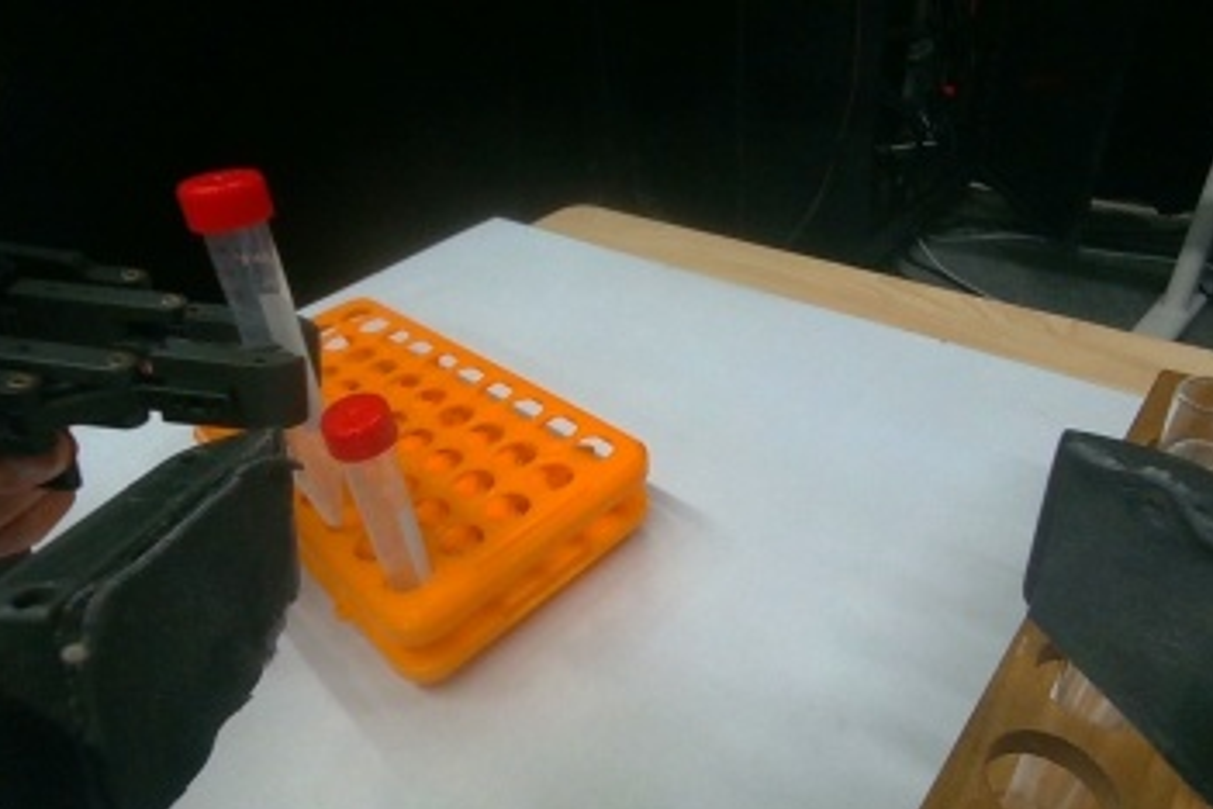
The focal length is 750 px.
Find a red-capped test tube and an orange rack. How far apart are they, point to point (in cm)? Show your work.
Red-capped test tube: pixel (357, 423), depth ≈ 21.5 cm
Orange rack: pixel (527, 475), depth ≈ 30.1 cm
Gap across the image ≈ 4.7 cm
Depth gap = 30.1 - 21.5 = 8.6 cm
Distance = √(gap across the image² + depth gap²) = √(4.7² + 8.6²) = 9.8 cm
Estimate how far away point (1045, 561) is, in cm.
8.4
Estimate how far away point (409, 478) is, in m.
0.312
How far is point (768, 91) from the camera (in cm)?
144.4
